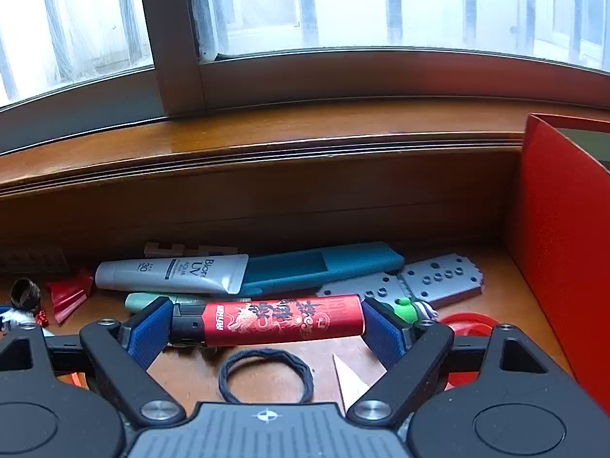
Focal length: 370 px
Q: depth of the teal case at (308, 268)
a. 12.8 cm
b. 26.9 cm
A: b
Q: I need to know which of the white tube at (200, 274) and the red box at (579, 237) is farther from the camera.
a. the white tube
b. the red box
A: a
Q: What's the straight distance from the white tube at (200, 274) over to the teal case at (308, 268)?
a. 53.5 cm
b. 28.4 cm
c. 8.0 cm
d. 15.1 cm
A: c
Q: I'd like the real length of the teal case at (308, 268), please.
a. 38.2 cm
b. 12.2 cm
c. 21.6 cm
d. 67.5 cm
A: b
